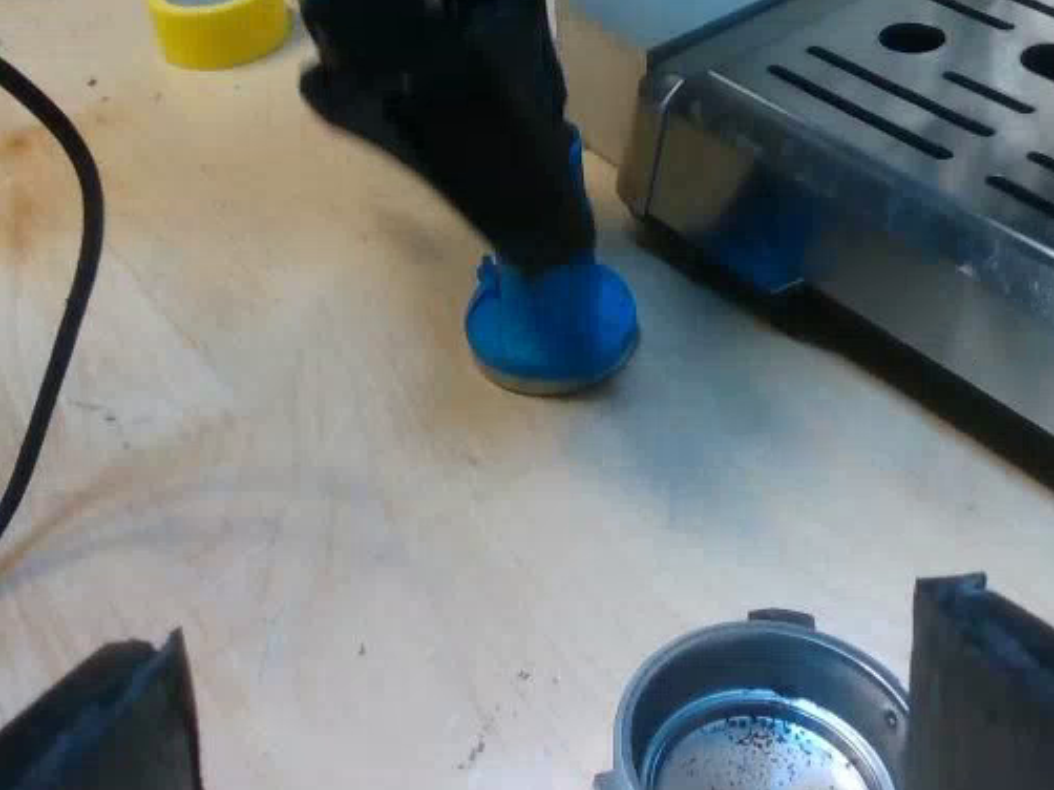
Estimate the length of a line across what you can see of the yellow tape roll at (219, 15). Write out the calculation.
True span ≈ 5.3 cm
Edges: (154, 23), (285, 7)
Span in the image = sqrt((285 - 154)^2 + (23 - 7)^2) = 132 px
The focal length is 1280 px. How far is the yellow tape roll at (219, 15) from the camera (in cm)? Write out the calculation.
Distance = focal length * true span / span in the image = 1280 * 5.3 / 132 = 51.4 cm
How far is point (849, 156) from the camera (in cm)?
34.0
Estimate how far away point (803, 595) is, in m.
0.308
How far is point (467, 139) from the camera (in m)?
0.280
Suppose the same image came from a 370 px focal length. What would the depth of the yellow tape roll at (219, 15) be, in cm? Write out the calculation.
Distance = focal length * true span / span in the image = 370 * 5.3 / 132 = 14.9 cm
